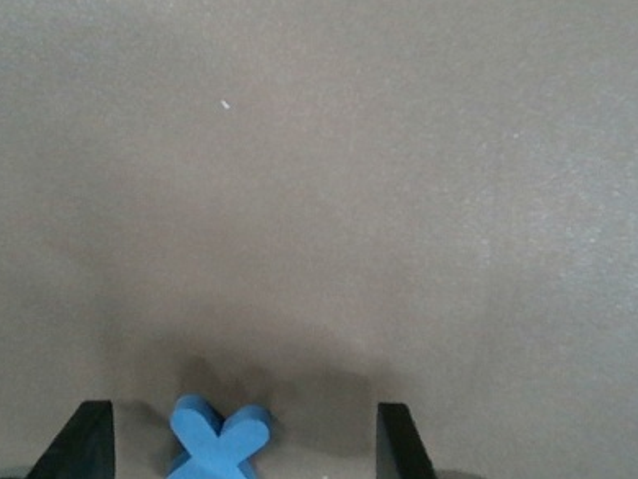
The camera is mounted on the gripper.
How far is the blue cross-shaped letter near (218, 443) laterally from where the fingertips are?
Answer: left by 0.2 in
